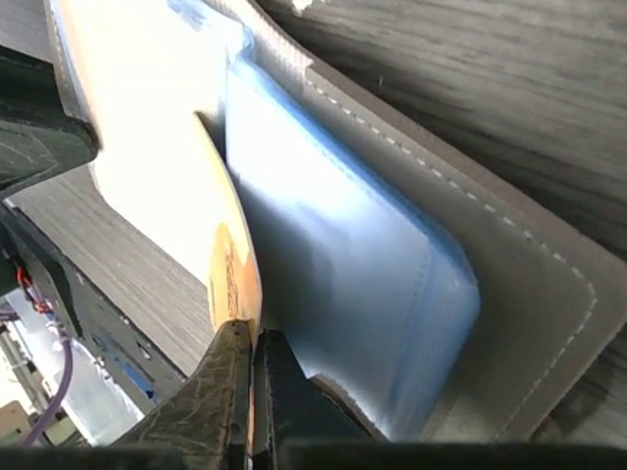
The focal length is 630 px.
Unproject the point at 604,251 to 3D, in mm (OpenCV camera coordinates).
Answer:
(37, 2, 84)

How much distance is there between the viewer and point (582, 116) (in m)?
0.08

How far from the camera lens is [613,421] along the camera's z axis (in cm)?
9.9

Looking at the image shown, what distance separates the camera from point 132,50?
145 mm

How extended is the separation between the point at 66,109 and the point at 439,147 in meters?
0.14

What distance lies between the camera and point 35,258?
406mm

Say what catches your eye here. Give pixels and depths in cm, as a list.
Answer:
- blue sleeve [346,263]: 11.1 cm

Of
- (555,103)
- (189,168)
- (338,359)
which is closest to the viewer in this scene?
(555,103)

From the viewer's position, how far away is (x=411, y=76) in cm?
9.7

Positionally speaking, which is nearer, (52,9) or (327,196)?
(327,196)

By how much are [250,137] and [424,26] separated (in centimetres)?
4.1

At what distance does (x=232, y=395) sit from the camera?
3.76 inches

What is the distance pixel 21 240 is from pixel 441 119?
0.39 metres

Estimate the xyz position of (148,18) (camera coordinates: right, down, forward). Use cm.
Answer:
(-3.5, -4.6, 13.3)

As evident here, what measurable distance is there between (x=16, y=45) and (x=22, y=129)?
85 millimetres

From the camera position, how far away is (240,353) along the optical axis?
0.12m

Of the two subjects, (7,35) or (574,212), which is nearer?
(574,212)

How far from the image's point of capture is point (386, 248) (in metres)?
0.10
